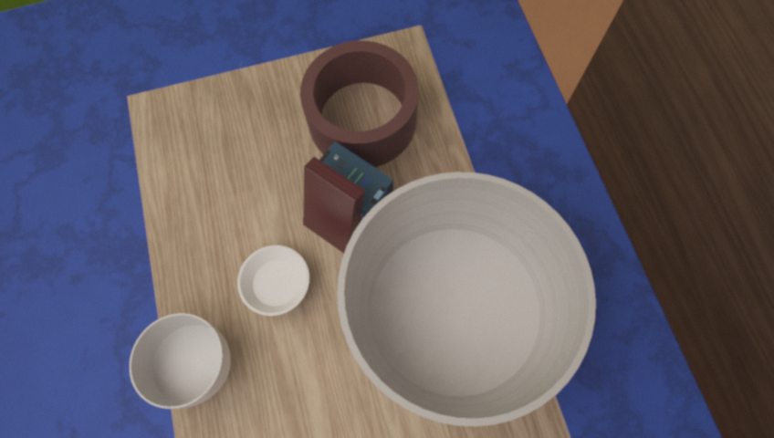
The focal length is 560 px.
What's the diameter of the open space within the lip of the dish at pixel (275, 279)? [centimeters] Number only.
5
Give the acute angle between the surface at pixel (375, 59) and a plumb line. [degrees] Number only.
0
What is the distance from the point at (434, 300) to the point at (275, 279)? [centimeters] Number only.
13
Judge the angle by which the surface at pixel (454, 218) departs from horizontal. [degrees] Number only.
70
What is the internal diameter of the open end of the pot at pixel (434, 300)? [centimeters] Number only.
16
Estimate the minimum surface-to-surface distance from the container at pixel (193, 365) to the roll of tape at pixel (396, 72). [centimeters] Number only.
17
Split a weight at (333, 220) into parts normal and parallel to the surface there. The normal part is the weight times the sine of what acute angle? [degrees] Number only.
15
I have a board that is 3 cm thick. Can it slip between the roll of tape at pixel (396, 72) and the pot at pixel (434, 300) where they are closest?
yes
